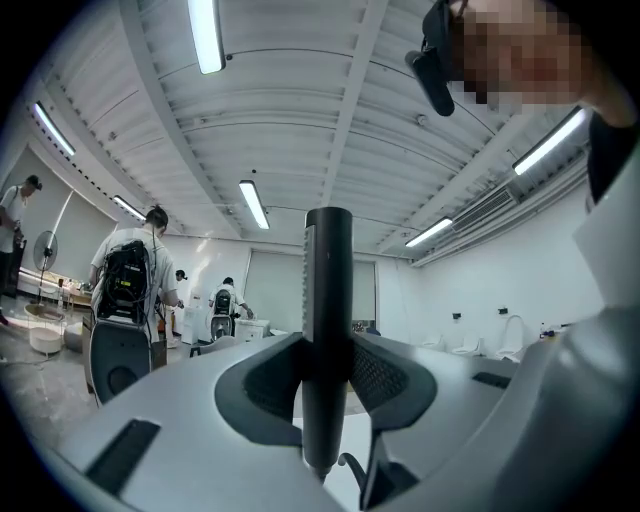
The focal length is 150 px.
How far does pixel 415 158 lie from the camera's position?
1.521 metres

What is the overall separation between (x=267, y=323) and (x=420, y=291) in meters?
4.278

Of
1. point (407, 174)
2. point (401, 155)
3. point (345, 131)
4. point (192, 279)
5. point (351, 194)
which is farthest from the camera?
point (192, 279)

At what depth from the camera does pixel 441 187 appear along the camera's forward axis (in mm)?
1865

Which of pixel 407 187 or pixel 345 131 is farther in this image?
pixel 407 187

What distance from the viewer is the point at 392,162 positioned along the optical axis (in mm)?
1645

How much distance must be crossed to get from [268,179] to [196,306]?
3303mm

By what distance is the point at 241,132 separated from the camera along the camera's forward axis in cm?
131.1

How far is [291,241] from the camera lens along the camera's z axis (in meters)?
3.756

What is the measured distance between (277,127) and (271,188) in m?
1.036

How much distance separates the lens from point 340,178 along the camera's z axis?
2.004m

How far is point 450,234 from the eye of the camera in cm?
296.1

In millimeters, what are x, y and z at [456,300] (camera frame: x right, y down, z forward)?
(3225, 1028, 2928)

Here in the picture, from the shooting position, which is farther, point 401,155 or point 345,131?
point 401,155

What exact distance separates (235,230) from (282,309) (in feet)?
7.133

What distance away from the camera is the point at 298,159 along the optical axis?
172.4cm

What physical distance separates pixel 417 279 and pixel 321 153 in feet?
14.128

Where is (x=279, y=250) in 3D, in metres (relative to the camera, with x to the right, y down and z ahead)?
(-1.154, -0.204, 3.855)

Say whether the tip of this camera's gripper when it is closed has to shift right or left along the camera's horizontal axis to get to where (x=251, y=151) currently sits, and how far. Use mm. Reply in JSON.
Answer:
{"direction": "left", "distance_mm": 920}

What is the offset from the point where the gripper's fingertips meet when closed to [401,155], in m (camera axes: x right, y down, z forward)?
(0.939, -1.312, 1.416)

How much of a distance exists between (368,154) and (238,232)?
10.491ft

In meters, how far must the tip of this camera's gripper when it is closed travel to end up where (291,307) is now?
3.707

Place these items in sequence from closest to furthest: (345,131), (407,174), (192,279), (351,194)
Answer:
(345,131)
(407,174)
(351,194)
(192,279)

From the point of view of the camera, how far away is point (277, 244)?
3875 millimetres

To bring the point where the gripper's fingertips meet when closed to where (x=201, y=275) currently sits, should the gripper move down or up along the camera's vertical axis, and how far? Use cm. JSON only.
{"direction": "down", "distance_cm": 38.5}

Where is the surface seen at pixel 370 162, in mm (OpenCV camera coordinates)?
(591, -1220, 1696)

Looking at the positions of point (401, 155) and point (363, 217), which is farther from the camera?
point (363, 217)
